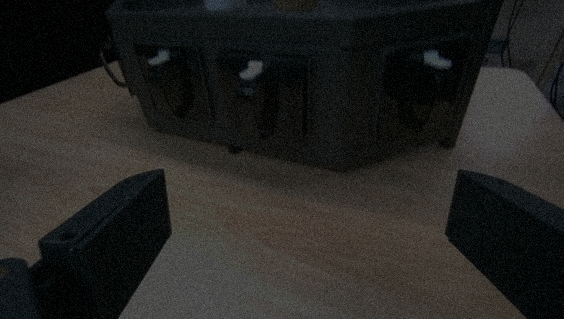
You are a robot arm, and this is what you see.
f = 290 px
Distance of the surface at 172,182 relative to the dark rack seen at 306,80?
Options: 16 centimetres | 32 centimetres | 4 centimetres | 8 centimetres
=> 16 centimetres
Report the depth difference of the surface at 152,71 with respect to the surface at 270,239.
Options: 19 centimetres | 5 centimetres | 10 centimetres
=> 5 centimetres
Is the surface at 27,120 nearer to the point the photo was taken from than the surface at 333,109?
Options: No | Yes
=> No
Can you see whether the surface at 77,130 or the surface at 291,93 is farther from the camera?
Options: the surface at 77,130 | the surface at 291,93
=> the surface at 77,130
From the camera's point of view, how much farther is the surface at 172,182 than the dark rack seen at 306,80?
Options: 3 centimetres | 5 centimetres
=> 5 centimetres
